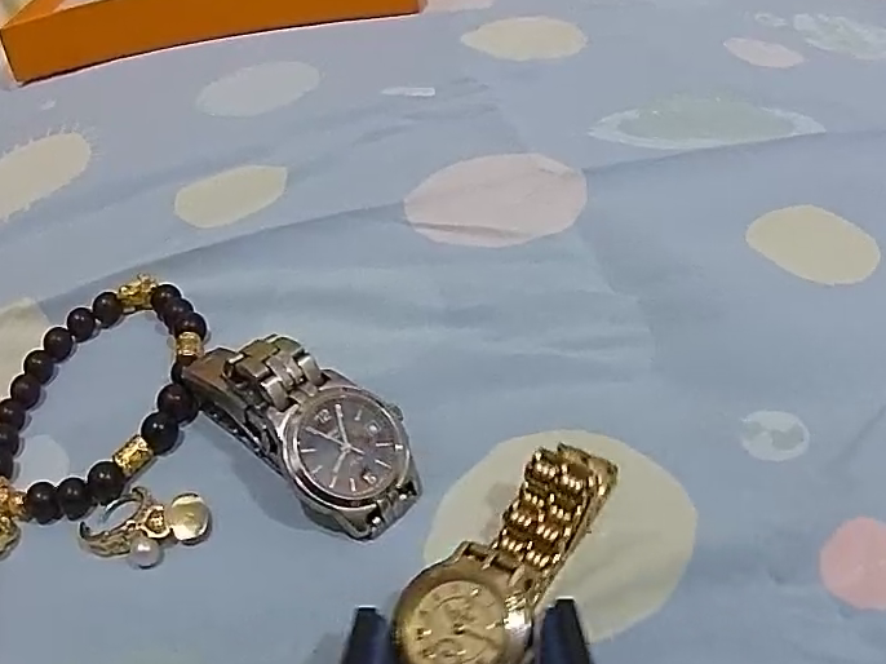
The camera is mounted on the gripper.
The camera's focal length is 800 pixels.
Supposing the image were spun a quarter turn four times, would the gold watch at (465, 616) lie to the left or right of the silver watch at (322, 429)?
right
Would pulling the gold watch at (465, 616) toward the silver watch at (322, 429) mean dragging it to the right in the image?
no
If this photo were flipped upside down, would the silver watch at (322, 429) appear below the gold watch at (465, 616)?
yes
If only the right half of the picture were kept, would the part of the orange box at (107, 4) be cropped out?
yes
